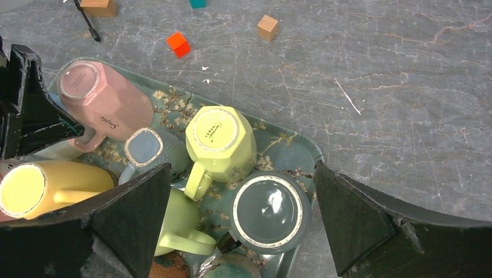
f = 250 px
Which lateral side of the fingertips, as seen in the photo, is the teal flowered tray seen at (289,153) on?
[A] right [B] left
[A] right
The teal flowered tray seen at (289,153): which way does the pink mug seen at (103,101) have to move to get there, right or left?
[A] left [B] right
[B] right
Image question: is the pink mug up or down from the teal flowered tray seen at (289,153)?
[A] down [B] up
[B] up
